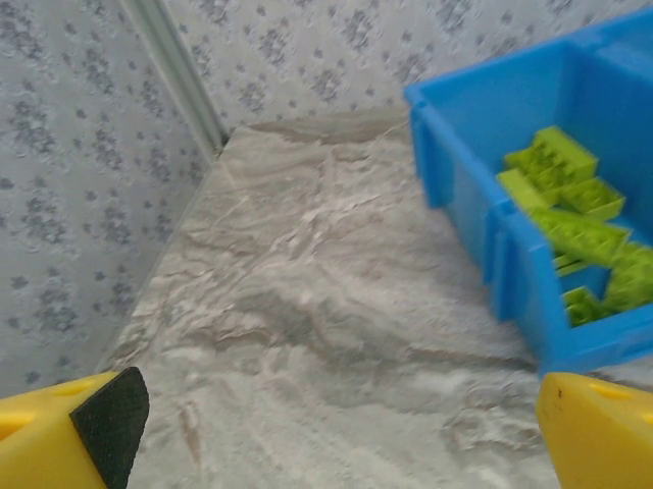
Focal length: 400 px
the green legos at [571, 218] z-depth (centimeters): 29.0
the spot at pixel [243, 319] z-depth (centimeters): 35.8
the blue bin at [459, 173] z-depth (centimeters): 27.6
